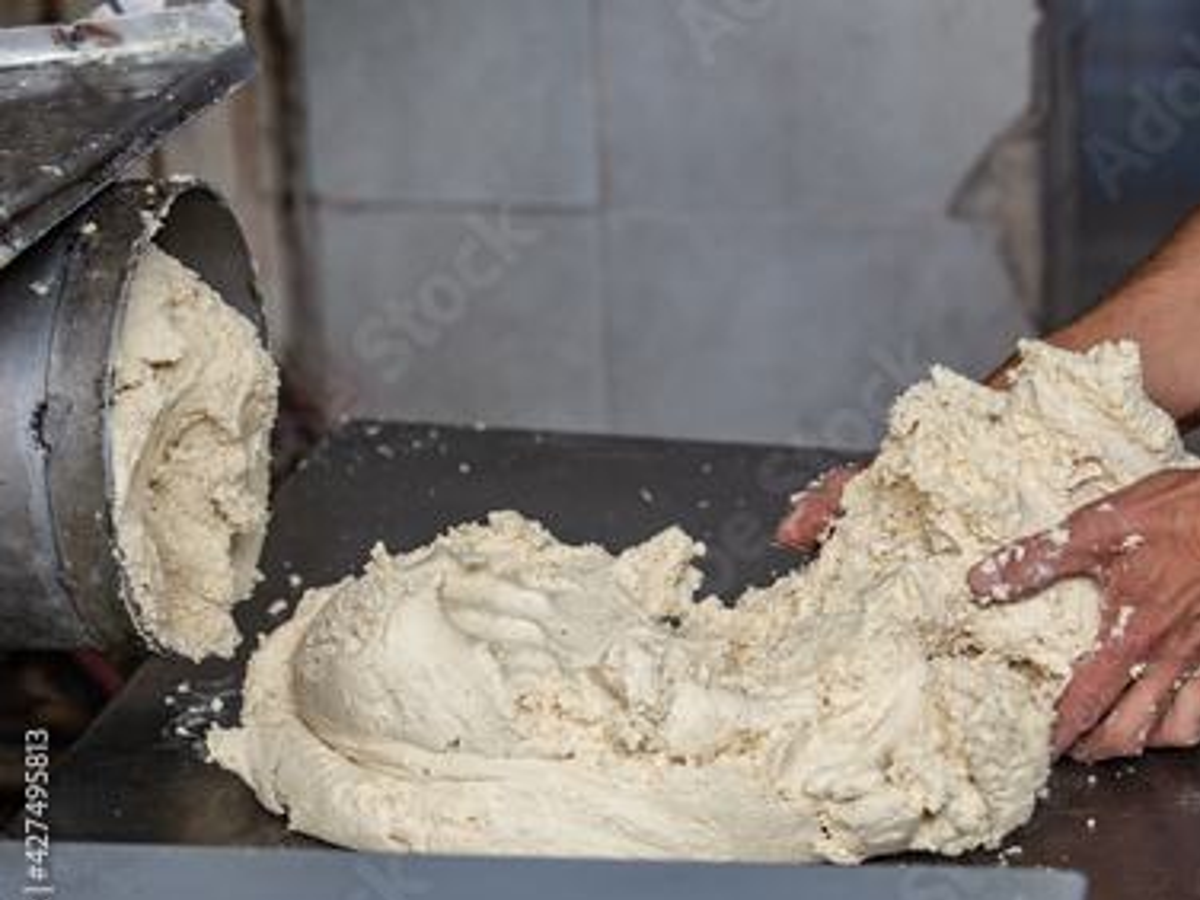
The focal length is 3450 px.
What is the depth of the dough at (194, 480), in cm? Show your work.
Edges: (194, 271), (161, 649)
Physical span ≈ 18.7 cm
Apparent span = √((194 - 161)² + (649 - 271)²) = 379 px
Distance = focal length · physical span / apparent span = 3450 · 18.7 / 379 = 170.2 cm
